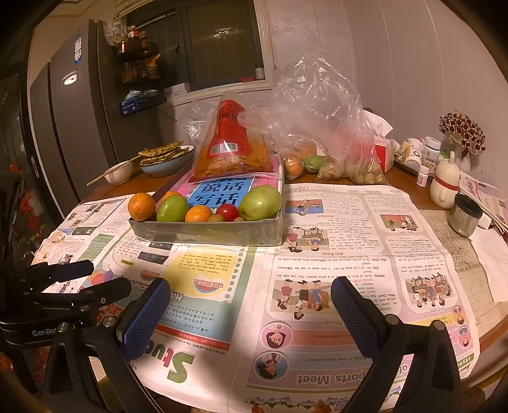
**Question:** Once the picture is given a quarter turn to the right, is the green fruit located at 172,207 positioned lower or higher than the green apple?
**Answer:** Higher

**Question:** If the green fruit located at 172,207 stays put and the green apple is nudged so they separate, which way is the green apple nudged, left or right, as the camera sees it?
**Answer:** Right

